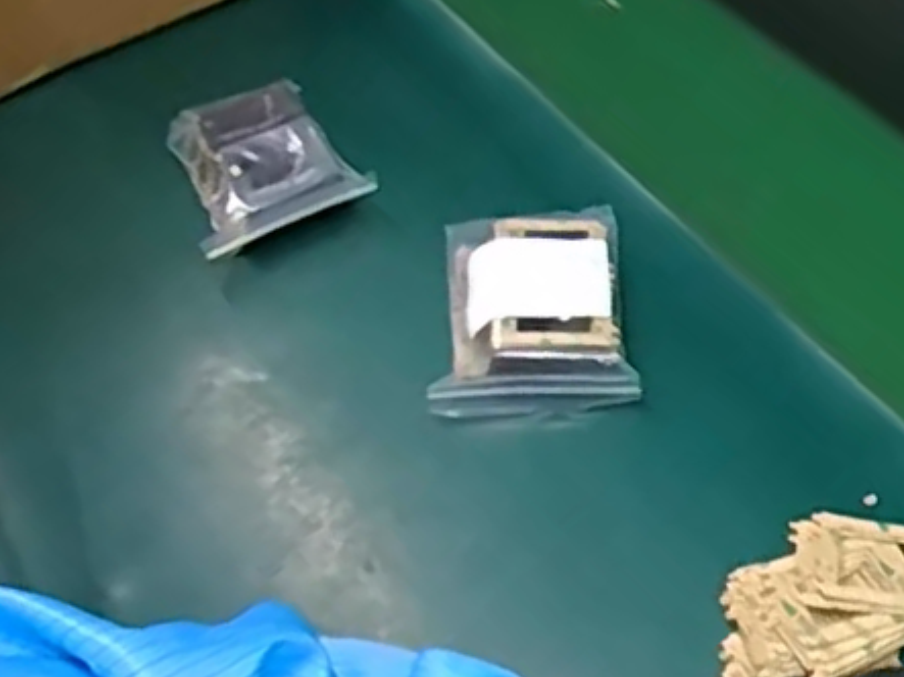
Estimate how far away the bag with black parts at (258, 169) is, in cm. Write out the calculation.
Edges: (202, 252), (374, 177)
Real span ≈ 9.8 cm
Span in the image = √((374 - 202)² + (252 - 177)²) = 188 px
Focal length ≈ 1160 px
Depth = focal length × real span / span in the image = 1160 × 9.8 / 188 = 60.5 cm
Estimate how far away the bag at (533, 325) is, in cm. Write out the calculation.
Edges: (425, 390), (641, 390)
Real span ≈ 9.9 cm
Span in the image = 641 - 425 = 216 px
Depth = focal length × real span / span in the image = 1160 × 9.9 / 216 = 53.2 cm
